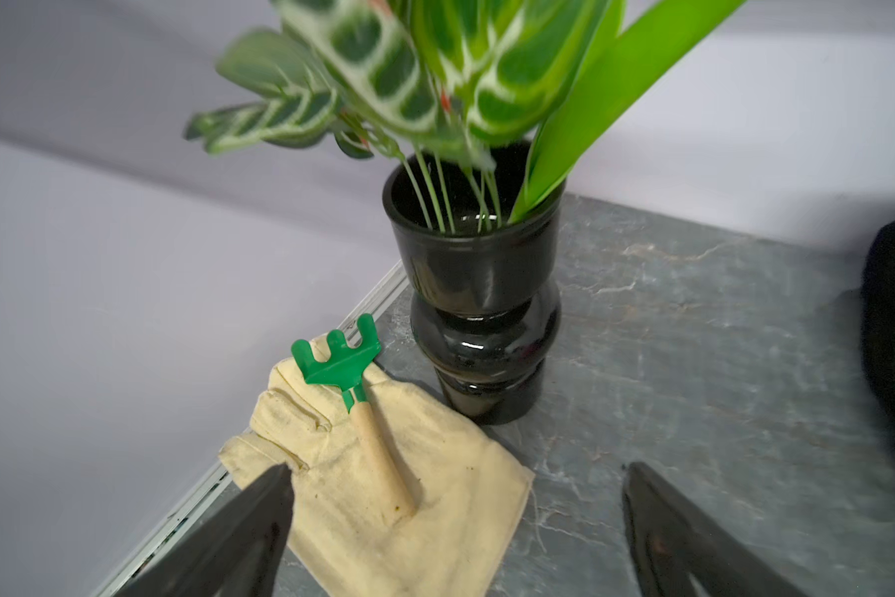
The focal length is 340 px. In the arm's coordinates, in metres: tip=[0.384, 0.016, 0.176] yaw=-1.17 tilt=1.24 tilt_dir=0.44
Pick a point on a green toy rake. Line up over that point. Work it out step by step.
Green toy rake: pixel (338, 362)
Going straight down, the gripper lands at: (478, 570)
Error right in the picture ≈ -0.118 m
Error up in the picture ≈ 0.141 m
Picture right, in the arm's axes = (cos(yaw), sin(yaw)) = (cos(-1.17), sin(-1.17)) = (0.390, -0.921)
Picture up, in the arm's axes = (-sin(yaw), cos(yaw)) = (0.921, 0.390)
Move = error right × picture right + error up × picture up = -0.118 × (0.390, -0.921) + 0.141 × (0.921, 0.390) = (0.084, 0.164) m
New position = tip + move = (0.384, 0.016) + (0.084, 0.164) = (0.468, 0.180) m
Length of the move = √(0.084² + 0.164²) = 0.184 m
Lined up to begin with (within 0.02 m)? 0.184 ≥ 0.02, so no
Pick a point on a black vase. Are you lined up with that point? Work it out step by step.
Black vase: pixel (480, 310)
Going straight down, the gripper lands at: (478, 570)
Error right in the picture ≈ 0.012 m
Error up in the picture ≈ 0.087 m
Picture right, in the arm's axes = (cos(yaw), sin(yaw)) = (cos(-1.17), sin(-1.17)) = (0.390, -0.921)
Picture up, in the arm's axes = (-sin(yaw), cos(yaw)) = (0.921, 0.390)
Move = error right × picture right + error up × picture up = 0.012 × (0.390, -0.921) + 0.087 × (0.921, 0.390) = (0.085, 0.023) m
New position = tip + move = (0.384, 0.016) + (0.085, 0.023) = (0.469, 0.039) m
Length of the move = √(0.085² + 0.023²) = 0.088 m
Lined up (within 0.02 m)? 0.088 ≥ 0.02, so no
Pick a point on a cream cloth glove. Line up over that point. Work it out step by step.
Cream cloth glove: pixel (462, 488)
Going straight down, the gripper lands at: (478, 570)
Error right in the picture ≈ -0.010 m
Error up in the picture ≈ 0.044 m
Picture right, in the arm's axes = (cos(yaw), sin(yaw)) = (cos(-1.17), sin(-1.17)) = (0.390, -0.921)
Picture up, in the arm's axes = (-sin(yaw), cos(yaw)) = (0.921, 0.390)
Move = error right × picture right + error up × picture up = -0.010 × (0.390, -0.921) + 0.044 × (0.921, 0.390) = (0.037, 0.026) m
New position = tip + move = (0.384, 0.016) + (0.037, 0.026) = (0.421, 0.042) m
Length of the move = √(0.037² + 0.026²) = 0.045 m
Lined up to begin with (within 0.02 m)? 0.045 ≥ 0.02, so no
